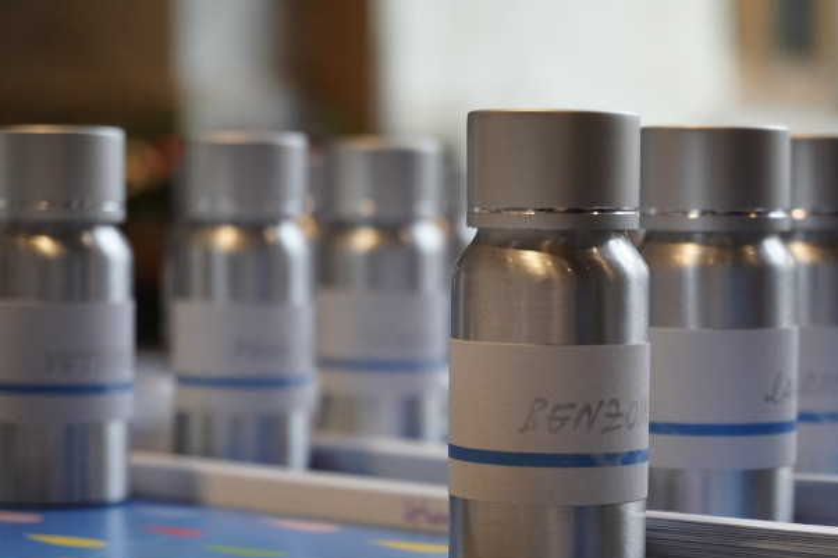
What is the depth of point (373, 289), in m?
0.61
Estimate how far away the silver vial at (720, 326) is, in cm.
49.7
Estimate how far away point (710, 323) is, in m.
0.48
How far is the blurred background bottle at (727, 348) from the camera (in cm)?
49.7
